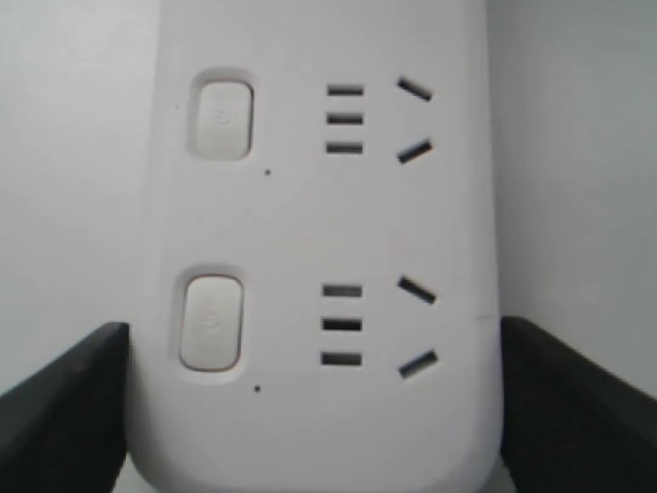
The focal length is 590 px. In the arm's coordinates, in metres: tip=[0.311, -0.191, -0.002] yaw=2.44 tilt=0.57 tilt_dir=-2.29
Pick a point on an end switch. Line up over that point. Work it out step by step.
End switch: at (211, 321)
Spot straight below the gripper: (314, 383)
Error right in the picture: about -0.018 m
Error up in the picture: about 0.012 m
Picture right, in the arm's axes = (cos(yaw), sin(yaw)) = (cos(2.44), sin(2.44)) = (-0.764, 0.645)
Picture up, in the arm's axes = (-sin(yaw), cos(yaw)) = (-0.645, -0.764)
Move = error right * picture right + error up * picture up = -0.018 * (-0.764, 0.645) + 0.012 * (-0.645, -0.764) = (0.006, -0.021) m
Target = tip + move = (0.311, -0.191) + (0.006, -0.021) = (0.317, -0.212) m
Length of the move = sqrt(0.006^2 + (-0.021)^2) = 0.022 m
Already lined up (within 0.02 m)? 0.022 >= 0.02, so no
